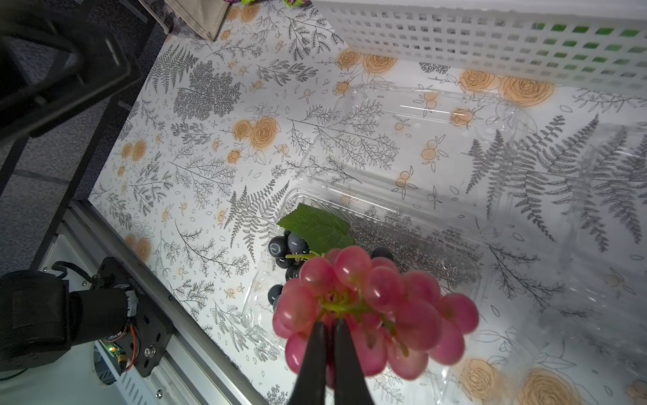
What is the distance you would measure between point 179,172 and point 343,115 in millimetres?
277

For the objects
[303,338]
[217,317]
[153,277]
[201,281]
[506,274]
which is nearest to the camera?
[303,338]

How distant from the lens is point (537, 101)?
20.1 centimetres

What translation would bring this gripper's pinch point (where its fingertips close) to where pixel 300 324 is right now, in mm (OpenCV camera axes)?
(-11, -4, 0)

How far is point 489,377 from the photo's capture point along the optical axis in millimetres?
175

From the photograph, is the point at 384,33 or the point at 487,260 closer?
the point at 487,260

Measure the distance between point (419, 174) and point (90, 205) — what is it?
0.603m

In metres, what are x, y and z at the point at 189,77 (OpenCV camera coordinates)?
(-0.243, -0.210, 0.403)

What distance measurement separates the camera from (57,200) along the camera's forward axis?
462 millimetres

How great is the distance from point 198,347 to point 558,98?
0.450 m

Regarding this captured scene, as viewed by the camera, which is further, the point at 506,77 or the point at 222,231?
the point at 222,231

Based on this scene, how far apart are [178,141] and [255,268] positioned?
0.845 feet

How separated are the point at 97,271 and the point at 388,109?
527 mm

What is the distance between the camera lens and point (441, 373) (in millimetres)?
187

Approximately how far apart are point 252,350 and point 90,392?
0.993 feet

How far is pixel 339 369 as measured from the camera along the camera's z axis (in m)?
0.068

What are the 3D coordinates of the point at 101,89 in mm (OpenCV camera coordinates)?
(-93, -44, 94)

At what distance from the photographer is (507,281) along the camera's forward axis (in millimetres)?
183

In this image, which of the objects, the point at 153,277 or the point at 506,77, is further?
the point at 153,277

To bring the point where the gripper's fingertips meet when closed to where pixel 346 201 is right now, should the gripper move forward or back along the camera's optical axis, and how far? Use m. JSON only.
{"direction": "forward", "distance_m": 0.152}

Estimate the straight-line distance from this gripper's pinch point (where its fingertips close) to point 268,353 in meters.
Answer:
0.193

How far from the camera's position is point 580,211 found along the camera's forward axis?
0.175m

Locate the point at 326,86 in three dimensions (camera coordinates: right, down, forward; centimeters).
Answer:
(0.1, -14.0, 28.8)

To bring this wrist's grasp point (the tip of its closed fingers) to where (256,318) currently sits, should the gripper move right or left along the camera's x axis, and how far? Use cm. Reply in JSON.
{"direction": "left", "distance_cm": 8.0}

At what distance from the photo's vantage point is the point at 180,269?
32.0 centimetres

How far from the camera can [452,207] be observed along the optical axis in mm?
208

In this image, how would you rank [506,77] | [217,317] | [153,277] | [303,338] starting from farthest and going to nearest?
[153,277]
[217,317]
[506,77]
[303,338]
